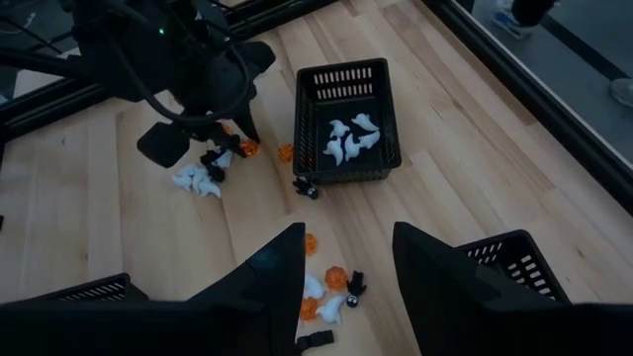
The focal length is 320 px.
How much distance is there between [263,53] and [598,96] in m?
1.578

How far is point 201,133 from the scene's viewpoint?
359mm

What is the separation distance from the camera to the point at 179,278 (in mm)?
364

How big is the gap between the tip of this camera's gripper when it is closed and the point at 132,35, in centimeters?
23.1

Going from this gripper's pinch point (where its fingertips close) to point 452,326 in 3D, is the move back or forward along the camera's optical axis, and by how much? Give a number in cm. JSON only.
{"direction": "back", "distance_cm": 4.1}

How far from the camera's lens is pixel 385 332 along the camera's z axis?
0.989 ft

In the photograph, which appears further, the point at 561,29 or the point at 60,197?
the point at 561,29

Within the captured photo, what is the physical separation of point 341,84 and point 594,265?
322 mm

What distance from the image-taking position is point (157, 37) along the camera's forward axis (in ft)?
0.783

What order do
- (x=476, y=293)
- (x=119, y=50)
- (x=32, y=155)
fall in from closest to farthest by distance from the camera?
(x=476, y=293) → (x=119, y=50) → (x=32, y=155)

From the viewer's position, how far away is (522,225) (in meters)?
0.325

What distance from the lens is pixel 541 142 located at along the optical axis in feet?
1.188

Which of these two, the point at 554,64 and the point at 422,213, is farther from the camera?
the point at 554,64

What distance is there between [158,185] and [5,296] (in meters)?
0.220

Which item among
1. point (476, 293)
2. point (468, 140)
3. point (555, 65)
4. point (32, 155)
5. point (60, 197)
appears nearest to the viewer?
point (476, 293)

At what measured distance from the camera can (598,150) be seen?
33.1 centimetres

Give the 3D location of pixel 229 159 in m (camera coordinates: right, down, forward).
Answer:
(-0.120, -0.025, 0.426)

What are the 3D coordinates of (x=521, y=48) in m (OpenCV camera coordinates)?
(0.974, -0.630, 1.545)

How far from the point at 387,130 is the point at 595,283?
24.4 cm

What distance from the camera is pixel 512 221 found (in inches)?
12.93

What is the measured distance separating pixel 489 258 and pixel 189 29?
34.6cm

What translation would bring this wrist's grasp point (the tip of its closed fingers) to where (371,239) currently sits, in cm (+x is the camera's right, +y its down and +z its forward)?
(4.4, 4.7, 23.7)

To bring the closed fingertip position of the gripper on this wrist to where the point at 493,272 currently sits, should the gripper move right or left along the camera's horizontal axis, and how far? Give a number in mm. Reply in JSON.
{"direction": "right", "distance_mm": 27}

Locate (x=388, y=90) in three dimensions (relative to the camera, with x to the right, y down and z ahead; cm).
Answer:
(7.6, -9.9, 36.1)

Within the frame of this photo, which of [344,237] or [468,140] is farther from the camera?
[468,140]

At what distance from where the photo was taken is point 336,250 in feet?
1.141

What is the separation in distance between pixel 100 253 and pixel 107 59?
26.8 centimetres
